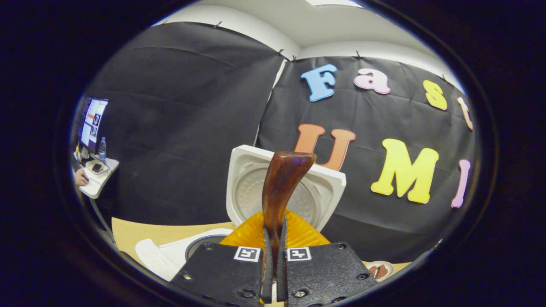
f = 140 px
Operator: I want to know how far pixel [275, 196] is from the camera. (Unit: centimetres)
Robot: 9.6 centimetres
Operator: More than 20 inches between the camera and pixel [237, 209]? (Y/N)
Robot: N
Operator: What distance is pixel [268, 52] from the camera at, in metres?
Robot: 0.926 metres
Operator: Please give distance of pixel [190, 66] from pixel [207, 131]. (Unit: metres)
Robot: 0.594 metres
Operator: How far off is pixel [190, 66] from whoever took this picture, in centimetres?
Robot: 60.9 centimetres
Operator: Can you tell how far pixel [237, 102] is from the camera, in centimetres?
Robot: 83.6 centimetres
